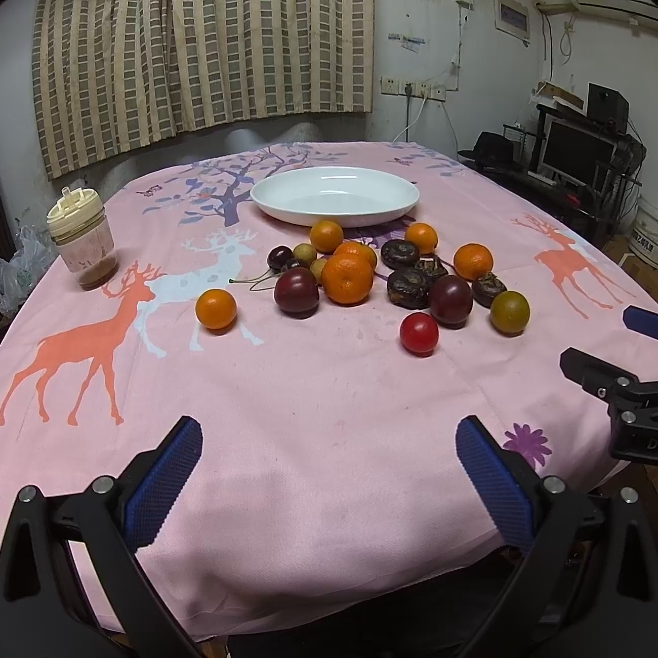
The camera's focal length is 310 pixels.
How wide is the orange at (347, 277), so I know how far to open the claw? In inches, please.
About 1.7 inches, judging by the image.
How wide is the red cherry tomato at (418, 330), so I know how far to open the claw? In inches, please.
About 1.2 inches, judging by the image.
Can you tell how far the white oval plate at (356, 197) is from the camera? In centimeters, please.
Roughly 47.7 centimeters from the viewpoint.
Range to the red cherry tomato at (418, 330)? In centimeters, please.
22.4 centimeters from the camera.
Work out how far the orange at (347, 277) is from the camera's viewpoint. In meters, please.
Roughly 0.259 meters from the viewpoint.
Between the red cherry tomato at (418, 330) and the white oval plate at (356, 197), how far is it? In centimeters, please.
33.5 centimeters
